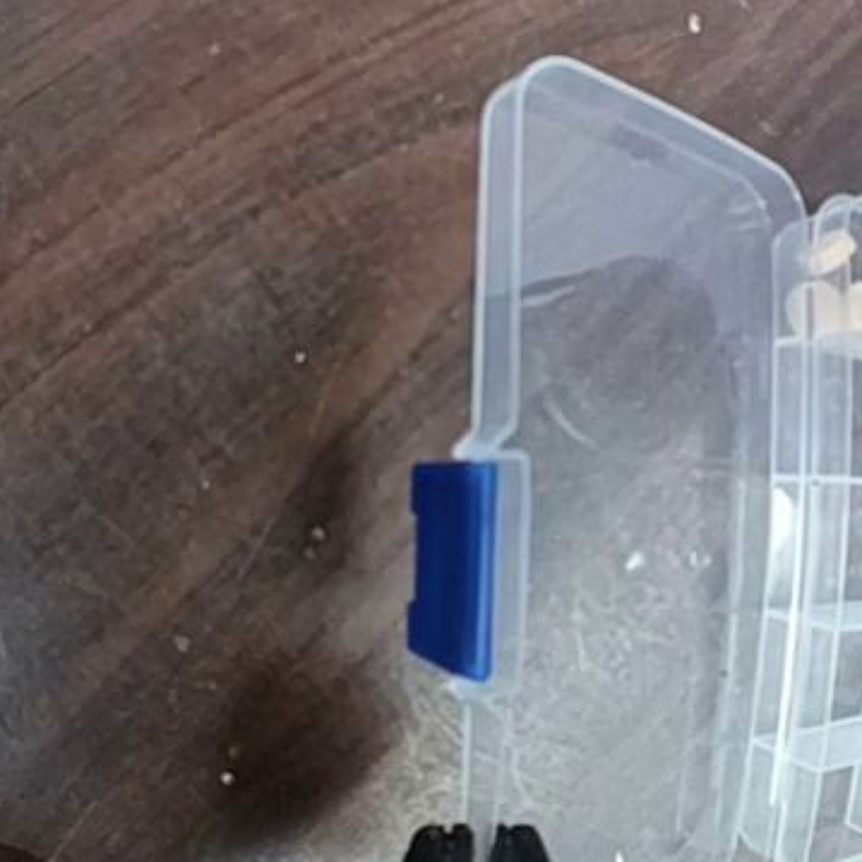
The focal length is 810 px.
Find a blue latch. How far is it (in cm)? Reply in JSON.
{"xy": [455, 498], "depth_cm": 9.1}
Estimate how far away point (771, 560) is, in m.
0.14
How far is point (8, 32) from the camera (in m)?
0.10
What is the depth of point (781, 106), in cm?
14.5
